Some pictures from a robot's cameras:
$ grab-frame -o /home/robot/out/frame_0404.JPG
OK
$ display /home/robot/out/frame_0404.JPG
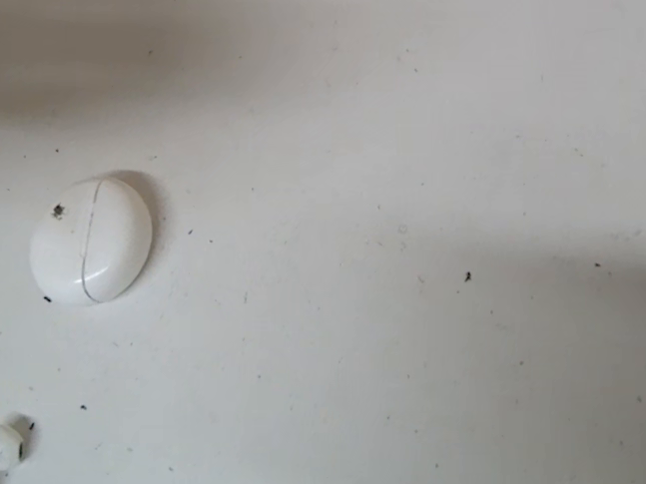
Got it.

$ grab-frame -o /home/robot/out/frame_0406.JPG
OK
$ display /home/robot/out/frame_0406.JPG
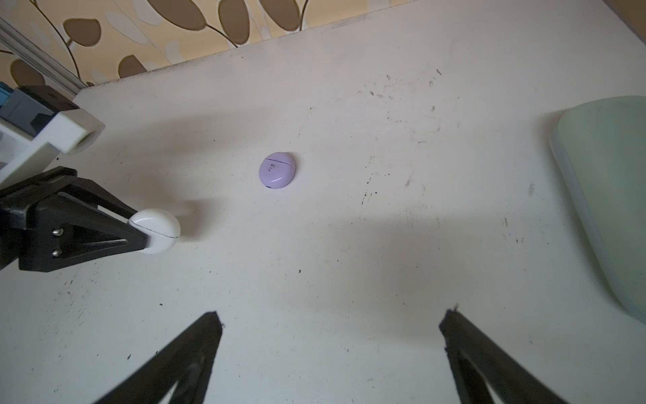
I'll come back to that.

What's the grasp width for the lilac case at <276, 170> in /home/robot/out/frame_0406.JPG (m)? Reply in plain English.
The width across the lilac case at <276, 170> in /home/robot/out/frame_0406.JPG works out to 0.050 metres.
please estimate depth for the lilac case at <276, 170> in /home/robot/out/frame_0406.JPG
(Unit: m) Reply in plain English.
The camera is separated from the lilac case at <276, 170> in /home/robot/out/frame_0406.JPG by 0.292 metres.
